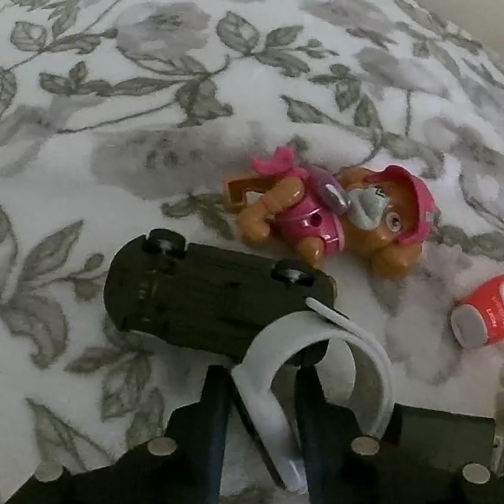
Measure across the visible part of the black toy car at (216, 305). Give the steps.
Actual size ≈ 3.3 cm
Opposite edges: (206, 350), (229, 250)
Apparent size = √((229 - 206)² + (350 - 250)²) = 103 px
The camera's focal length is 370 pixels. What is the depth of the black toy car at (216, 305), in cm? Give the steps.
Distance = focal length × actual size / apparent size = 370 × 3.3 / 103 = 11.9 cm
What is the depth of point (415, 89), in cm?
19.8
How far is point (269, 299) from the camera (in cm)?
11.6
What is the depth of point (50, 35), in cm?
17.5
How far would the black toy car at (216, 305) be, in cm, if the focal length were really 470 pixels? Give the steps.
Distance = focal length × actual size / apparent size = 470 × 3.3 / 103 = 15.1 cm
